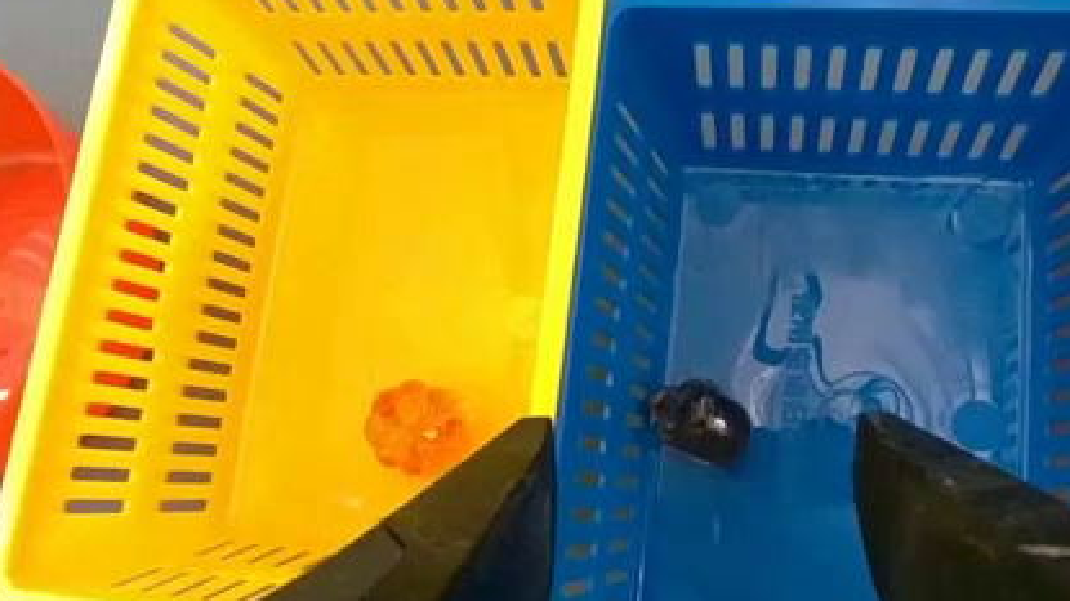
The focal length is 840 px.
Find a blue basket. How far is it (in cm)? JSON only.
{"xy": [898, 354], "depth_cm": 20.0}
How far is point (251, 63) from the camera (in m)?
0.22
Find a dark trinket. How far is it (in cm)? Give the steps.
Pixel: (700, 419)
Edge pixels: (653, 396), (747, 444)
Span in the image = √((747 - 653)² + (444 - 396)²) = 106 px
Actual span ≈ 2.5 cm
Distance = focal length · actual span / span in the image = 840 · 2.5 / 106 = 19.8 cm
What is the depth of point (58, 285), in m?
0.18
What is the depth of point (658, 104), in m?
0.19
